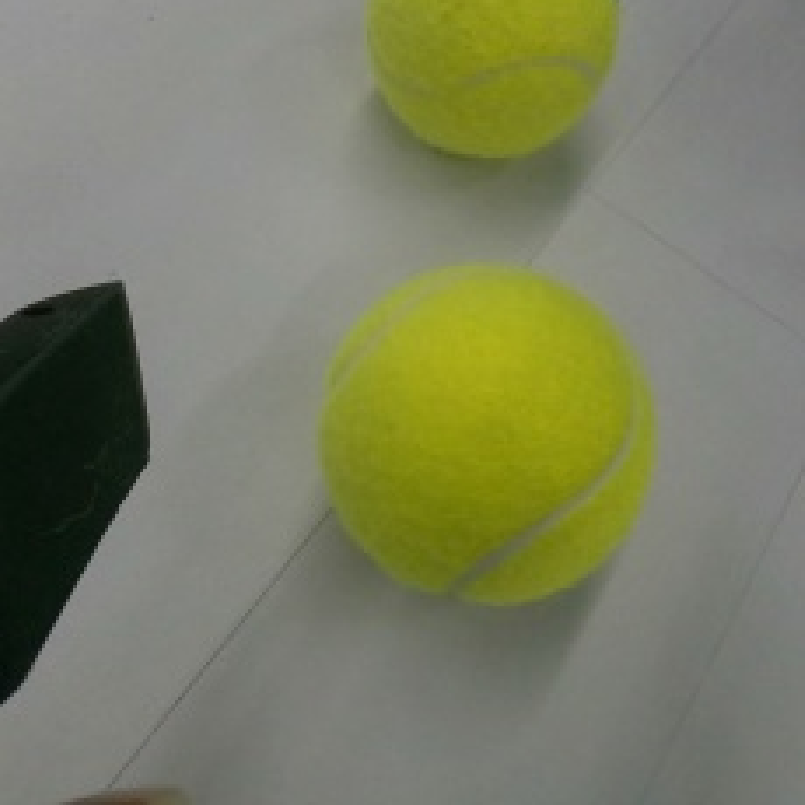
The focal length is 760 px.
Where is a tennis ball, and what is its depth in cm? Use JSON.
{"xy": [488, 432], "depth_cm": 12.4}
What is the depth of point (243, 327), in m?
0.191
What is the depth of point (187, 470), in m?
0.175
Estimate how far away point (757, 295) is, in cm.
22.4
